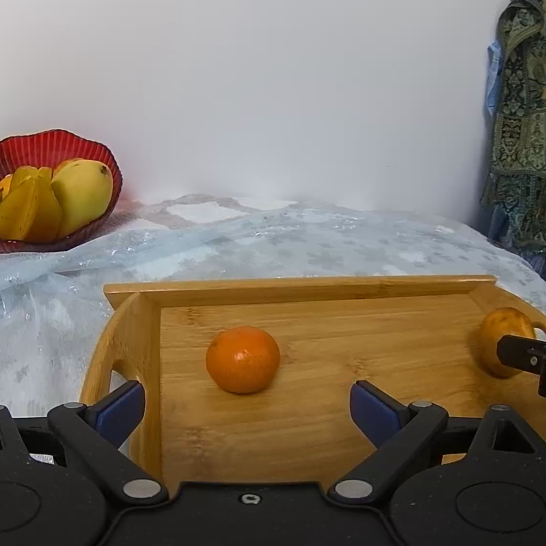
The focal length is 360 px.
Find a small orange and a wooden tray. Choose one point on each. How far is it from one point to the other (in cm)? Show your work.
Small orange: at (242, 357), depth ≈ 19.1 cm
Wooden tray: at (403, 333), depth ≈ 26.5 cm
Offset across the image ≈ 12.5 cm
Depth offset = 26.5 - 19.1 = 7.4 cm
Distance = sqrt(offset across the image^2 + depth offset^2) = sqrt(12.5^2 + 7.4^2) = 14.5 cm
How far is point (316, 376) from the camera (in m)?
0.22
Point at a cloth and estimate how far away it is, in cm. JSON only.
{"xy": [530, 178], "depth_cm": 48.3}
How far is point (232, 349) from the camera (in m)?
0.19
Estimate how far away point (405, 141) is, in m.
0.57
